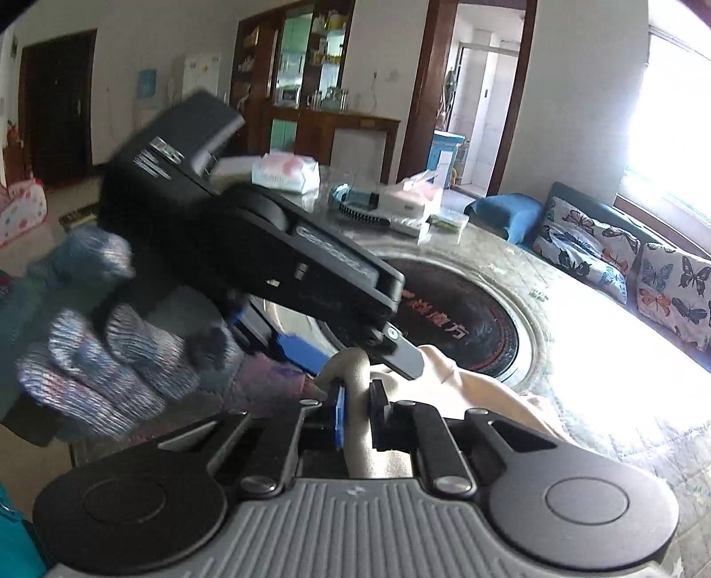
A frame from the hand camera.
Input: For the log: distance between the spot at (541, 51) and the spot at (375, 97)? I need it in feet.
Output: 4.9ft
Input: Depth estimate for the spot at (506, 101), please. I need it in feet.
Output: 11.5ft
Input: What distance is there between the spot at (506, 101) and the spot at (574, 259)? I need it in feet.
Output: 11.2ft
